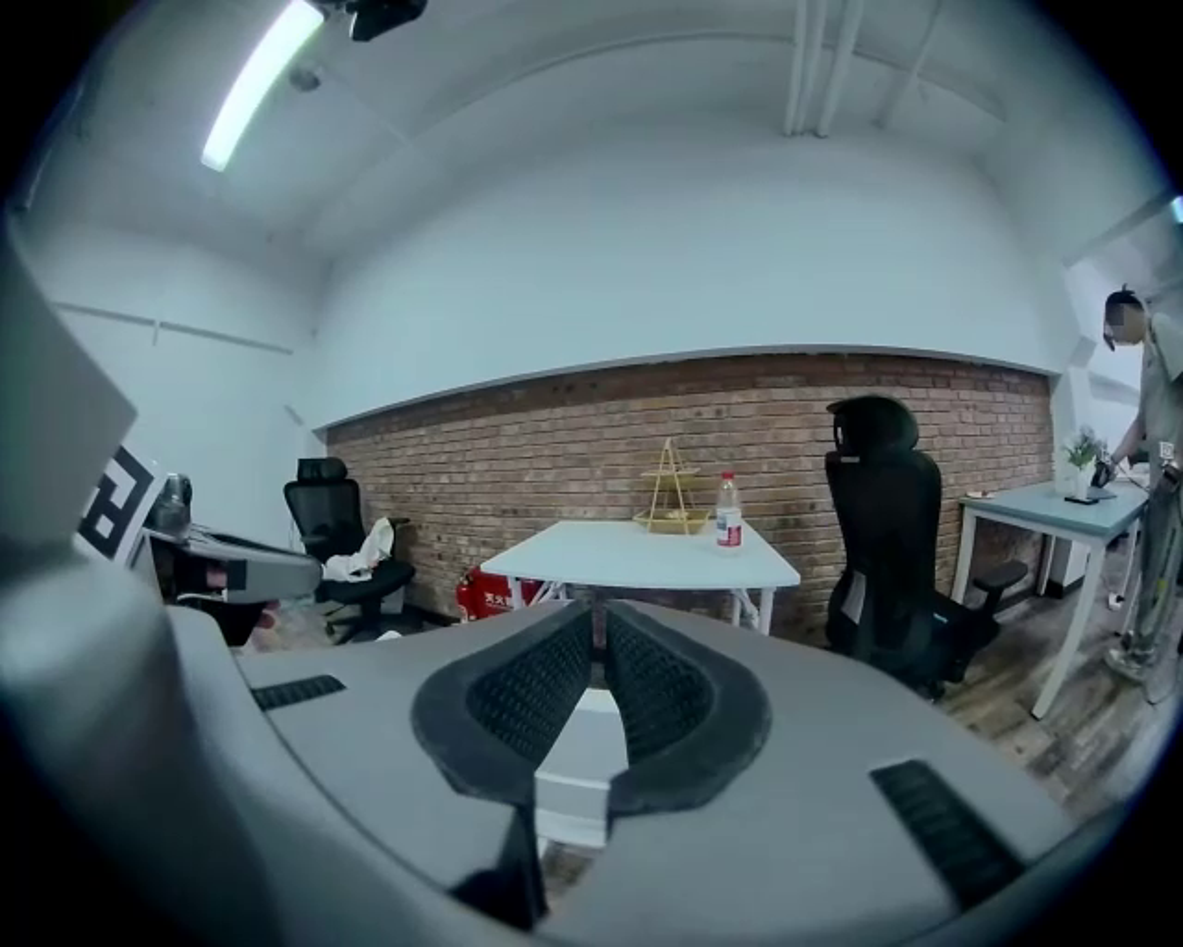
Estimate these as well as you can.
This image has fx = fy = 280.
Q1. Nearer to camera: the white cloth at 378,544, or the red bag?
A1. the red bag

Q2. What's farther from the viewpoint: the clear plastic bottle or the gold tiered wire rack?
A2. the gold tiered wire rack

